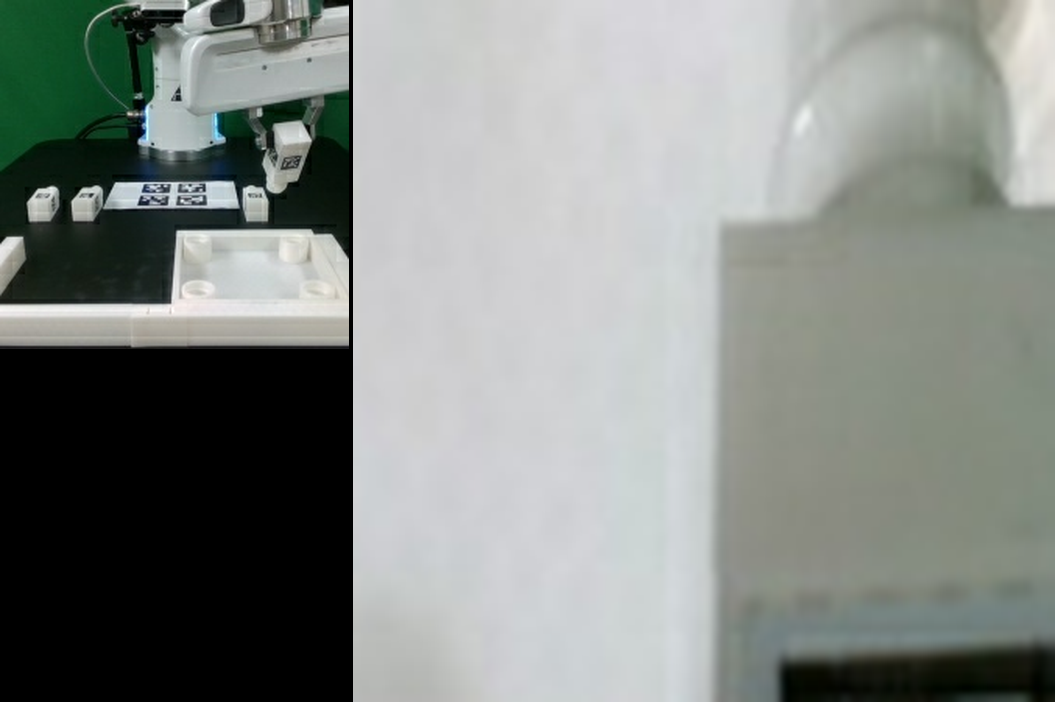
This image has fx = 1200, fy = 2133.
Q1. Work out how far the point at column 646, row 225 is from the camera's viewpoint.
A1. Approx. 221 mm.

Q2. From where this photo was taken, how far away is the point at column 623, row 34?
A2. Approx. 215 mm.

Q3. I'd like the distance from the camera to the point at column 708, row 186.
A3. Approx. 220 mm.

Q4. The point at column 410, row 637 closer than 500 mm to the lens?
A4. Yes.

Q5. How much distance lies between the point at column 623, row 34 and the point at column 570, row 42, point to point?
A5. Approx. 9 mm.

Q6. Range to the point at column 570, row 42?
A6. Approx. 216 mm.

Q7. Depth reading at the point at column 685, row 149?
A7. Approx. 219 mm.

